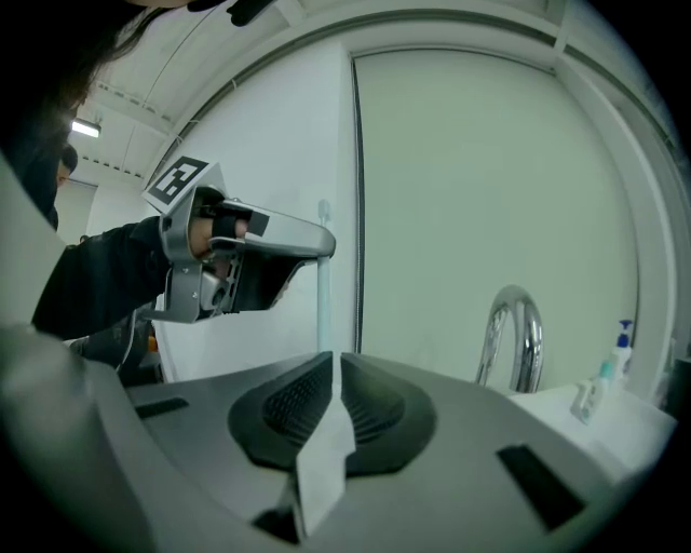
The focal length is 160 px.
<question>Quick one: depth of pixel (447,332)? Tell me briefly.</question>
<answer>About 39.8 centimeters from the camera.</answer>
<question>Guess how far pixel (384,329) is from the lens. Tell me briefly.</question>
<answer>It's 46.0 centimeters away.</answer>
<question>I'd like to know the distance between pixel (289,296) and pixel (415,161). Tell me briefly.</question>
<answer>I'd say 56.0 centimeters.</answer>
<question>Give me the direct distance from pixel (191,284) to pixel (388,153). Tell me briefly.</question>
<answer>Straight line: 62.5 centimeters.</answer>
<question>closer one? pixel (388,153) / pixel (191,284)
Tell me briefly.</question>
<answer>Going with pixel (191,284).</answer>
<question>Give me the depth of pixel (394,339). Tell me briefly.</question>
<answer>Maybe 44.9 centimeters.</answer>
